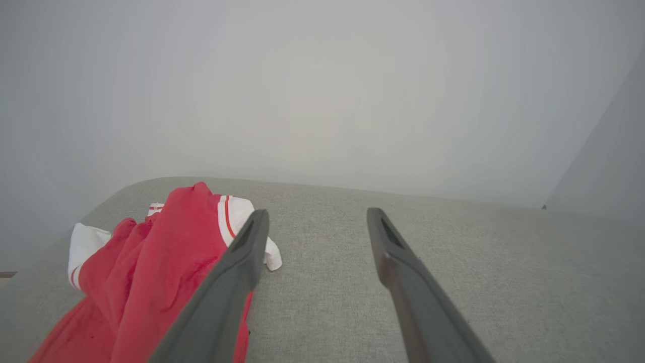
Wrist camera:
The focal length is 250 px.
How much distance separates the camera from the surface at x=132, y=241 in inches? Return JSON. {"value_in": 9.5}
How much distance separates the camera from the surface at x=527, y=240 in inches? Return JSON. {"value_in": 14.0}
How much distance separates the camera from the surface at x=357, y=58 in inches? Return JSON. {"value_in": 18.0}
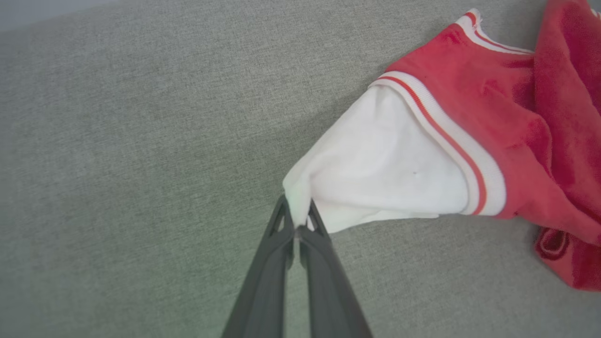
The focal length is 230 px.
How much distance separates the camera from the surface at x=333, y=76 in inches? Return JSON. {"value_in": 7.0}
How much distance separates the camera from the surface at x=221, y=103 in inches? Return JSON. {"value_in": 6.5}
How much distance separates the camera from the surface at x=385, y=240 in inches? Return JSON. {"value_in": 6.1}
